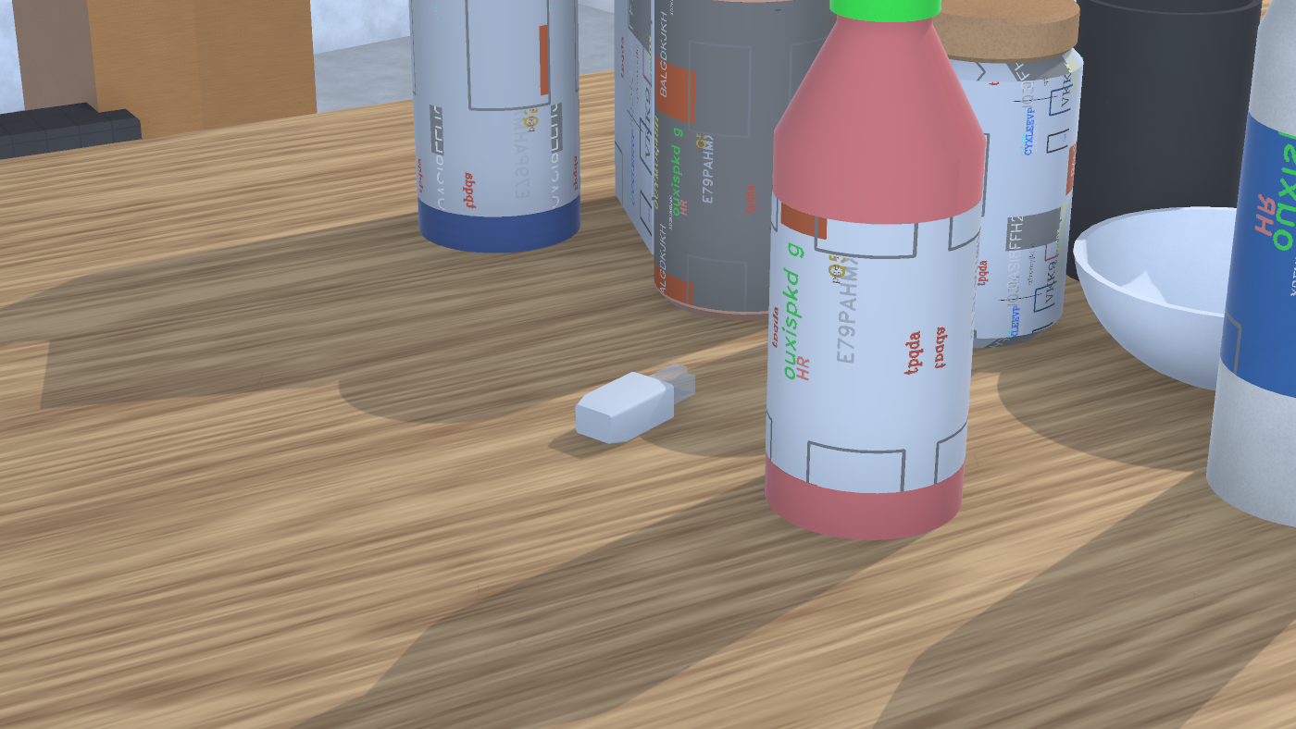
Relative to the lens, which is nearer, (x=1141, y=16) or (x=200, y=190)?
(x=1141, y=16)

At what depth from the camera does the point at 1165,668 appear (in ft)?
1.76

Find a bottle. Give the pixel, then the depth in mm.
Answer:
[873, 280], 571 mm

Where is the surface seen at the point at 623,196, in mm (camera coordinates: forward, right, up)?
(869, -10, 69)

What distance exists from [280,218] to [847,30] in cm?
35.9

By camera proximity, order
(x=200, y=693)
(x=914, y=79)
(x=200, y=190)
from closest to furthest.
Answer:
1. (x=200, y=693)
2. (x=914, y=79)
3. (x=200, y=190)

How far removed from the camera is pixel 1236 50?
2.463ft

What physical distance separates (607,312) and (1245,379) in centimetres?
24.6

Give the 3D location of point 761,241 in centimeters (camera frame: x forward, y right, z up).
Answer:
(74.2, 4.0, 4.3)

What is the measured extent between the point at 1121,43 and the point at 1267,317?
187 millimetres

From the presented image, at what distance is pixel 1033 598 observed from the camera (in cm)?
57.1

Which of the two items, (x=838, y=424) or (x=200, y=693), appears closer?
(x=200, y=693)

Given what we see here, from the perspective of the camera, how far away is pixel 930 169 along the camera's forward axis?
0.56 meters

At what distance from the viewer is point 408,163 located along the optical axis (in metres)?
0.93

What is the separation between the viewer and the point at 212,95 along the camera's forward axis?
2.99 meters

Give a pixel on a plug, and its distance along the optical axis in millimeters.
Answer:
(633, 404), 660 millimeters

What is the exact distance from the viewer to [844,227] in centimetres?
56.7

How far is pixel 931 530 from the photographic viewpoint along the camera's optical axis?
23.92 inches
